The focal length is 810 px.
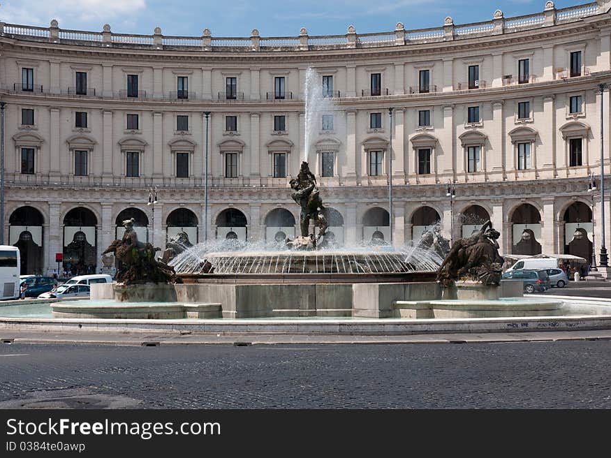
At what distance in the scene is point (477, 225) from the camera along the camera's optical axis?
6837 cm

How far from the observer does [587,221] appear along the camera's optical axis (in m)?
66.2

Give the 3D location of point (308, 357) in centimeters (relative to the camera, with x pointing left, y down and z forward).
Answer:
(-6, 237, 1505)

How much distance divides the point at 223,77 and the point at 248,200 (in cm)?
1150

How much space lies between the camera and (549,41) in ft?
215

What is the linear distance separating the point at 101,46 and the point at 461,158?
32.7 m

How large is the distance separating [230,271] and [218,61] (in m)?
50.2

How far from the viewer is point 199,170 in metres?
73.1

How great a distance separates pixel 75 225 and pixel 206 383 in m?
64.8

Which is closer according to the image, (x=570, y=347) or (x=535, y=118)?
(x=570, y=347)

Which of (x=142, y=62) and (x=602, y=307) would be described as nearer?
(x=602, y=307)

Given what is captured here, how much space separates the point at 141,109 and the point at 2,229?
19.9 m

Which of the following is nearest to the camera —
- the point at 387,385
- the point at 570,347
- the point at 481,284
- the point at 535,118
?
the point at 387,385

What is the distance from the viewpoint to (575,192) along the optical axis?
208 ft

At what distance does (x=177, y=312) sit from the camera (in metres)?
21.8

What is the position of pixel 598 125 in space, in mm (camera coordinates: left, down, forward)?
(-22737, -8058, 63272)

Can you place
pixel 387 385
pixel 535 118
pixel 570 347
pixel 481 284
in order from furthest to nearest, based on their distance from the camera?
pixel 535 118 → pixel 481 284 → pixel 570 347 → pixel 387 385

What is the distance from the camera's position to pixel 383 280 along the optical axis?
23.5 meters

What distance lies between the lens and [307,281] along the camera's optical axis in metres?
23.7

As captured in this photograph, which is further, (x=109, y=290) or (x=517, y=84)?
(x=517, y=84)

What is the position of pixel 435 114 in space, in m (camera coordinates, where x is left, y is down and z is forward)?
(-11.23, -9.94, 70.43)

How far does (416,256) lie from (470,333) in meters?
11.2
